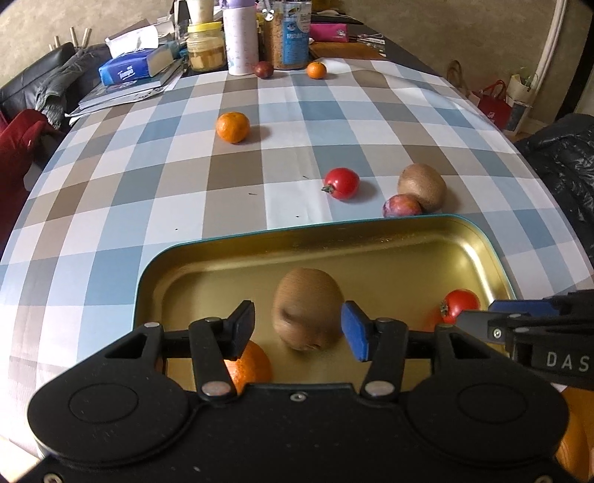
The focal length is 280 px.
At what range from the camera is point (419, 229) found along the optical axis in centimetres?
24.4

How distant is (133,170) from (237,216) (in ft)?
0.591

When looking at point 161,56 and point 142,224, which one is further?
point 161,56

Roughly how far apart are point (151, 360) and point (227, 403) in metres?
0.029

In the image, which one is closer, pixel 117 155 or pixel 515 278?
pixel 515 278

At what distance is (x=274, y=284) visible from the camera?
22.8cm

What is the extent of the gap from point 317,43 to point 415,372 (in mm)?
740

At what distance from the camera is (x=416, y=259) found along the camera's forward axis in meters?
0.245

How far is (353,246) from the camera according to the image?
9.62 inches

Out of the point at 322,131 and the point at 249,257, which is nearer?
the point at 249,257

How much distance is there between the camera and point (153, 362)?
0.067 m

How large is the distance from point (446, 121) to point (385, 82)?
0.153 metres

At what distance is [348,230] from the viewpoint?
0.232 m

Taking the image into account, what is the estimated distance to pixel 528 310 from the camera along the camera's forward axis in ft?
0.439

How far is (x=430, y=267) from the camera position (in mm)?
240

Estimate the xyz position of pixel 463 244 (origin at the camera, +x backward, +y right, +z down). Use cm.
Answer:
(-24.6, 16.7, 0.3)

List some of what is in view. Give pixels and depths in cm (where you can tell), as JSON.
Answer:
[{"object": "tomato", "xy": [460, 305]}, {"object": "gold tray", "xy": [371, 241], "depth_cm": 24.6}, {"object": "blurred kiwi", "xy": [307, 307], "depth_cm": 17.4}, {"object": "plum", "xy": [401, 206], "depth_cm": 24.1}, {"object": "tangerine", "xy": [233, 126], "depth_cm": 31.6}]

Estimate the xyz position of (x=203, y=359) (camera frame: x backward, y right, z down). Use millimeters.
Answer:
(-71, -28, 34)
